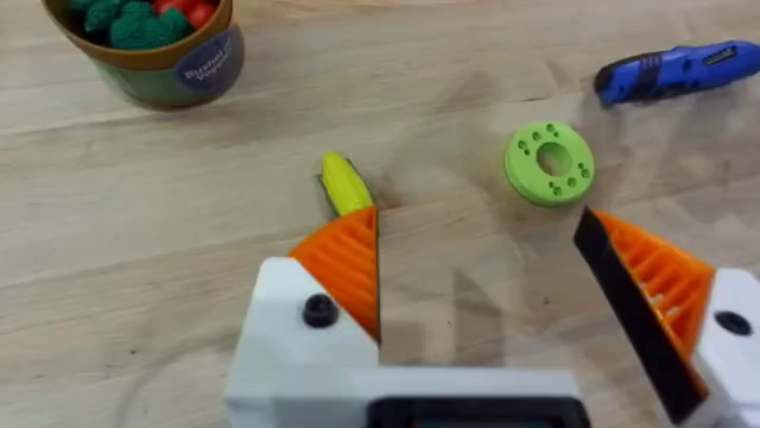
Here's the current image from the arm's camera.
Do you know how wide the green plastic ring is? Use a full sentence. Measured across, the green plastic ring comes to 9.2 cm.
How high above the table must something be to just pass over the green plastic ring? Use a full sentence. Measured up from the table, the highest point of the green plastic ring is at 3.9 cm.
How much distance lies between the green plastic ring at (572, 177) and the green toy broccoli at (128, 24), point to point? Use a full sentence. The segment joining the green plastic ring at (572, 177) and the green toy broccoli at (128, 24) has a length of 42.2 cm.
